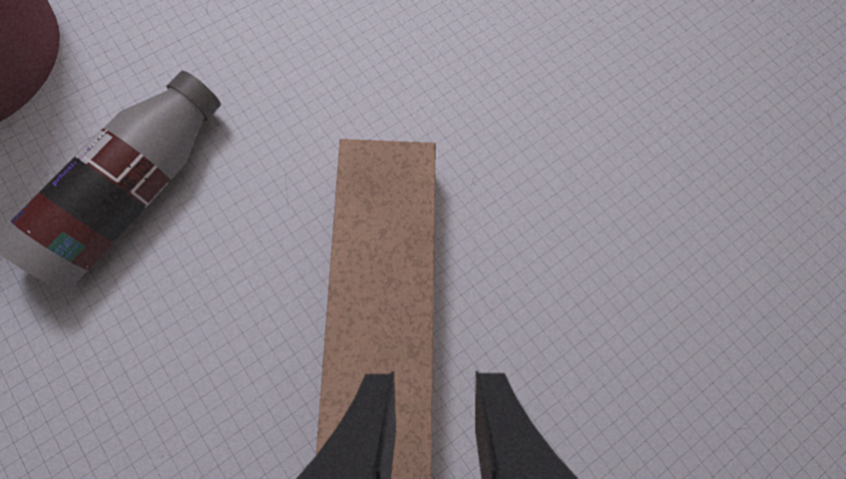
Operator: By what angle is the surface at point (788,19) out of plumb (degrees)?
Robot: 90
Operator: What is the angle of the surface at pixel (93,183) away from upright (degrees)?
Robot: 70
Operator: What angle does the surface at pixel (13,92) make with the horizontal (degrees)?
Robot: 77
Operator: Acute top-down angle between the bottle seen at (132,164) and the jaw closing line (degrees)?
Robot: 56
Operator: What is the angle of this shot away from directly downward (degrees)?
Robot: 18
